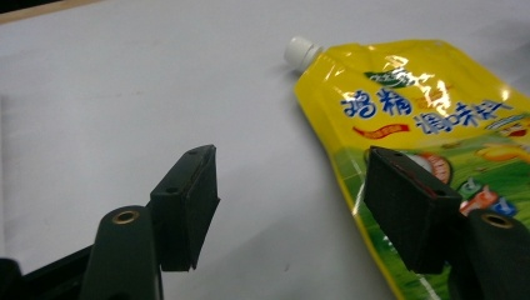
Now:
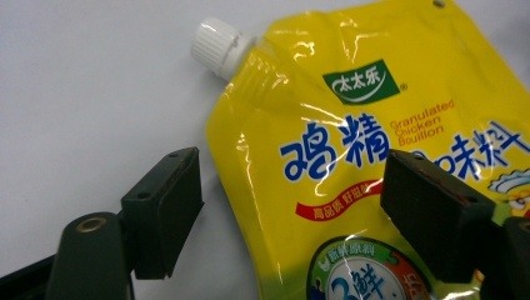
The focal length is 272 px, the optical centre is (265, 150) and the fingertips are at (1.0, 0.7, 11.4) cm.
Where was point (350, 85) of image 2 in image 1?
[382, 79]
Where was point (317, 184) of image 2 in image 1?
[365, 120]
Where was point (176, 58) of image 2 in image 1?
[269, 65]
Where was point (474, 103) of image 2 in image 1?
[469, 89]
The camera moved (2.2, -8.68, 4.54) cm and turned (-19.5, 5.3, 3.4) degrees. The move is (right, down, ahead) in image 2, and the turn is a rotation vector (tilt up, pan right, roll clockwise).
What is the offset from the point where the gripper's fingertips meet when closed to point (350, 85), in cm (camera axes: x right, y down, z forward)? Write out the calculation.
Same point in image 1: (382, 79)
Lens distortion: small
Corrected for the turn = (382, 79) rotated by (19.5, -5.3, -3.4) degrees = (362, -37)
Disparity in y = -37 − 85 = -122 px
Pixels from centre = -37 − 150 = -187 px
Depth = (focal length × move down − pixels from centre × move ahead) / disparity = (272 × (-8.68) − (-187) × 4.54) / (-122) = (-2360.96 − (-848.98)) / (-122) = -1511.98 / (-122) = 12.4 cm
Right of the camera = (x − centre x) × depth / focal length = (350 − 265) × 12.4 / 272 = 3.9 cm
Down from the camera = (y − centre y) × depth / focal length = (85 − 150) × 12.4 / 272 = -3.0 cm
From the fingertips = (right, down, depth) − fingertips = (3.9, -3.0, 12.4) − (1.0, 0.7, 11.4) = (2.9, -3.7, 1.0) cm
Would the fingertips close on that exact spot? no
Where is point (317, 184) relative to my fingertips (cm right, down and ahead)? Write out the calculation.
Same point in image 1: (365, 120)
Lens distortion: small
Corrected for the turn = (365, 120) rotated by (19.5, -5.3, -3.4) degrees = (341, 15)
Disparity in y = 15 − 184 = -169 px
Pixels from centre = 15 − 150 = -135 px
Depth = (focal length × move down − pixels from centre × move ahead) / disparity = (272 × (-8.68) − (-135) × 4.54) / (-169) = (-2360.96 − (-612.9)) / (-169) = -1748.06 / (-169) = 10.3 cm
Right of the camera = (x − centre x) × depth / focal length = (317 − 265) × 10.3 / 272 = 2.0 cm
Down from the camera = (y − centre y) × depth / focal length = (184 − 150) × 10.3 / 272 = 1.3 cm
From the fingertips = (right, down, depth) − fingertips = (2.0, 1.3, 10.3) − (1.0, 0.7, 11.4) = (1.0, 0.6, -1.1) cm
Would the fingertips close on that exact spot? yes
